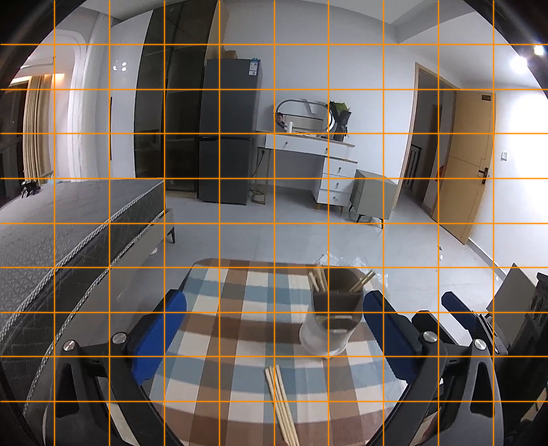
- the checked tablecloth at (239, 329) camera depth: 0.45 meters
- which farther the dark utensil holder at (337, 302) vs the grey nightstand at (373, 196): the grey nightstand
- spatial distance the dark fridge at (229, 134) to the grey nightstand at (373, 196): 1.39 meters
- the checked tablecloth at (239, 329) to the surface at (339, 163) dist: 1.79 meters
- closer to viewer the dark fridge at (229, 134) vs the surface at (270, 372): the surface at (270, 372)
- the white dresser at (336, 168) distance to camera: 1.86 meters
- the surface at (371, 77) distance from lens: 1.70 meters
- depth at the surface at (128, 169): 1.88 meters
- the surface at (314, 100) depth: 1.89 meters
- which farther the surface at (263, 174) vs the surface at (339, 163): the surface at (263, 174)
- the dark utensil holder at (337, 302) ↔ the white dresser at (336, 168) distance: 1.72 meters
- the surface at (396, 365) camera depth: 0.06 meters
